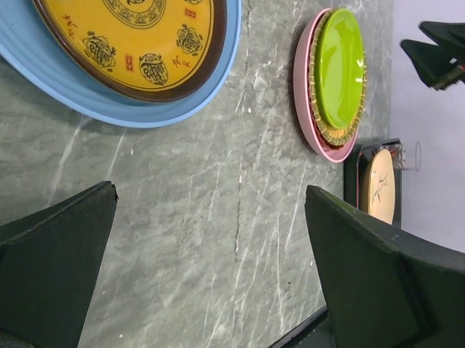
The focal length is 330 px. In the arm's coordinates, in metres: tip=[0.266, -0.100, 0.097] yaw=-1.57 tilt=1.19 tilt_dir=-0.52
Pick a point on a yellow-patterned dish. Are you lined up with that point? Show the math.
Yellow-patterned dish: pixel (137, 15)
Where the gripper would land if lowered vertically: (104, 184)
Error right in the image ≈ 0.011 m
Error up in the image ≈ 0.109 m
Image right, in the arm's axes = (cos(yaw), sin(yaw)) = (cos(-1.57), sin(-1.57)) = (0.001, -1.000)
Image up, in the arm's axes = (-sin(yaw), cos(yaw)) = (1.000, 0.001)
Move = error right × image right + error up × image up = 0.011 × (0.001, -1.000) + 0.109 × (1.000, 0.001) = (0.109, -0.011) m
Target = tip + move = (0.266, -0.100) + (0.109, -0.011) = (0.375, -0.111) m
Length of the move = √(0.109² + (-0.011)²) = 0.110 m
Lined up (within 0.02 m)? 0.110 ≥ 0.02, so no
